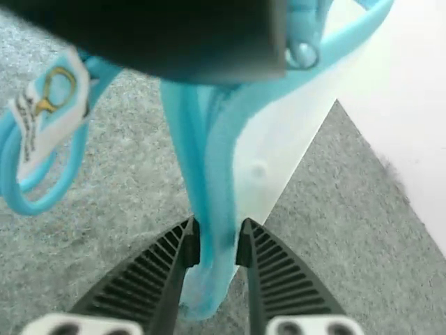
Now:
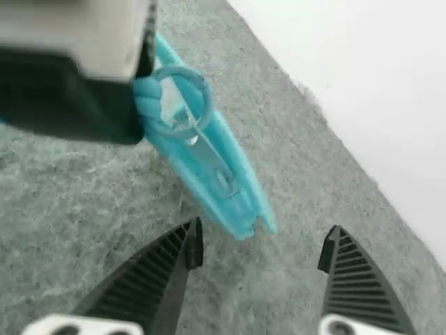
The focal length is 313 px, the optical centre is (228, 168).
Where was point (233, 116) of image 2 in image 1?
[306, 192]
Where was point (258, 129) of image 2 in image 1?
[332, 207]
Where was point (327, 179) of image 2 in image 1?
[404, 272]
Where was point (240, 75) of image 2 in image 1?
[318, 145]
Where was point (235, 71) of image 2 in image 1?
[314, 140]
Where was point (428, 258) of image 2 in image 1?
out of view
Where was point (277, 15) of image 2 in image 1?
[366, 83]
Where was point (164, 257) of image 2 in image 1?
on the gripper
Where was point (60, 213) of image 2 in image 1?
hidden
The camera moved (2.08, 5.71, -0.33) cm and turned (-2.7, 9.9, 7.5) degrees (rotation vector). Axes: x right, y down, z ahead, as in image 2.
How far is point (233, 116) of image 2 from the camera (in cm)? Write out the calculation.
Same point in image 1: (306, 192)
Lens distortion: small
With the camera's turn undone = (306, 192) rotated by (2.7, -9.9, -7.5) degrees = (252, 170)
Parallax in y = 170 − 116 = 54 px
Pixels from centre = 170 − 168 = 2 px
Depth = (focal length × move down − pixels from centre × move ahead) ÷ parallax = (313 × 5.71 − 2 × (-0.33)) ÷ 54 = (1787.23 − (-0.66)) ÷ 54 = 1787.89 ÷ 54 = 33.1 cm
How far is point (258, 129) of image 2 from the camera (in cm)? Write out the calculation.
Same point in image 1: (332, 207)
Lens distortion: small
With the camera's turn undone = (332, 207) rotated by (2.7, -9.9, -7.5) degrees = (278, 181)
Parallax in y = 181 − 129 = 52 px
Pixels from centre = 181 − 168 = 13 px
Depth = (focal length × move down − pixels from centre × move ahead) ÷ parallax = (313 × 5.71 − 13 × (-0.33)) ÷ 52 = (1787.23 − (-4.29)) ÷ 52 = 1791.52 ÷ 52 = 34.5 cm
